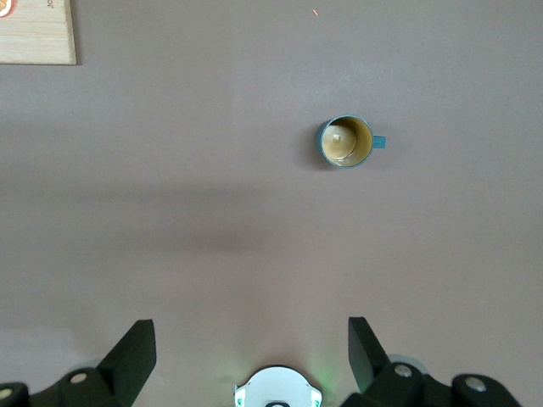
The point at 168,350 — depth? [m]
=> about 0.706m
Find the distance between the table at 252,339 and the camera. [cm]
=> about 69.6cm
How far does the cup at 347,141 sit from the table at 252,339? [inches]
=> about 17.8in
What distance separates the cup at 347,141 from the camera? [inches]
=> about 23.5in
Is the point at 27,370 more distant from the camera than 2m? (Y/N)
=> N
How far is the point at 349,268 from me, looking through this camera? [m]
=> about 0.653m
